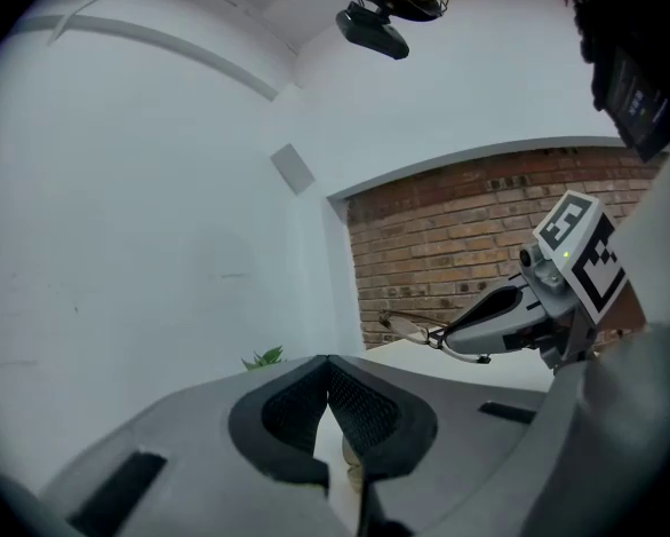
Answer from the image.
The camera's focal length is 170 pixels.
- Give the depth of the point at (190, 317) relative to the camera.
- 16 inches.
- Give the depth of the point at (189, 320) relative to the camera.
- 15 inches.
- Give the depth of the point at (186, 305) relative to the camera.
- 16 inches.
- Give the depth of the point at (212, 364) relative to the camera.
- 16 inches.
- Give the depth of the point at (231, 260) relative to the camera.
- 21 inches.
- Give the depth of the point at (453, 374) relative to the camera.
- 13 inches.
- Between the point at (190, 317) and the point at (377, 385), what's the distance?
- 22 inches.
